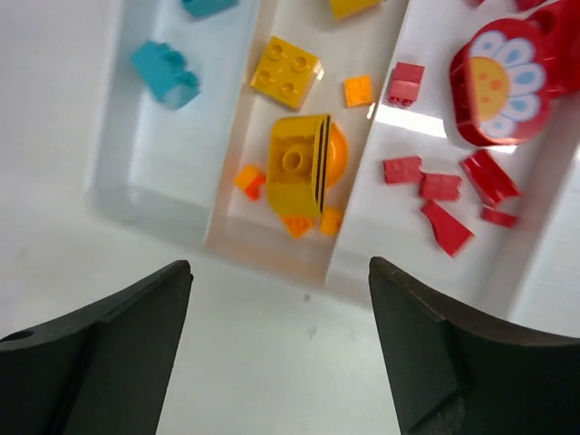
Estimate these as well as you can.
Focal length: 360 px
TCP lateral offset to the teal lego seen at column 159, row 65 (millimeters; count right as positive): -72
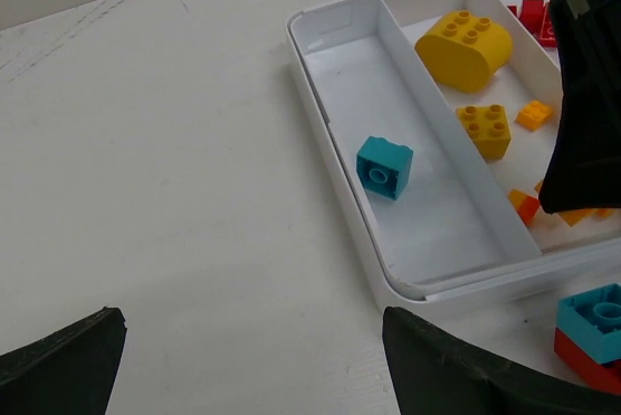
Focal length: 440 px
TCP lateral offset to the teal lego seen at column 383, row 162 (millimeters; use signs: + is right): +81
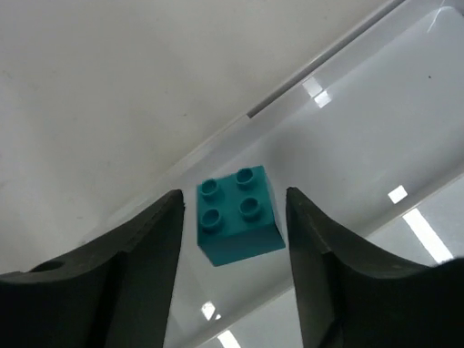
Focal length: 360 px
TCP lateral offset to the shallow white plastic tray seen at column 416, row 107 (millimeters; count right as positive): +98
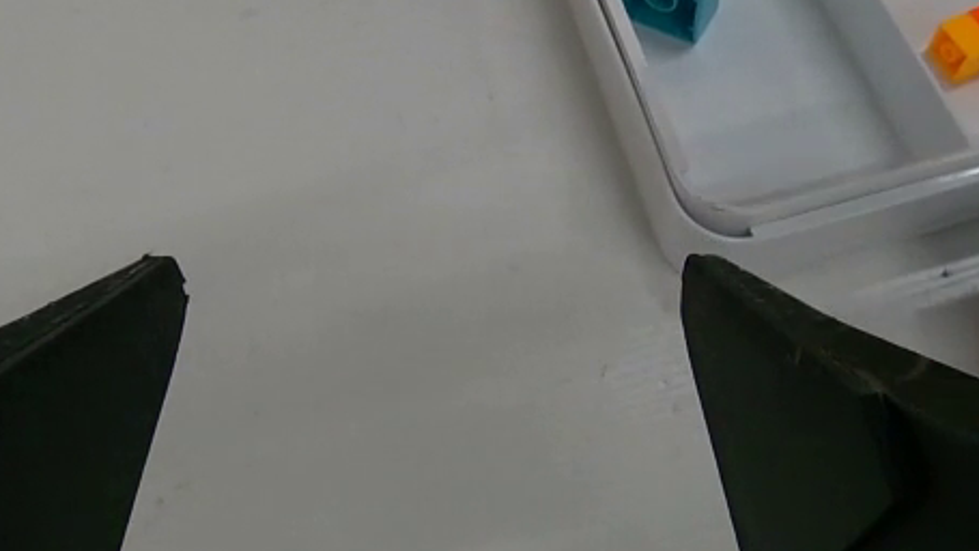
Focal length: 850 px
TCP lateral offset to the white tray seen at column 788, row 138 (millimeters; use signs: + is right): +116
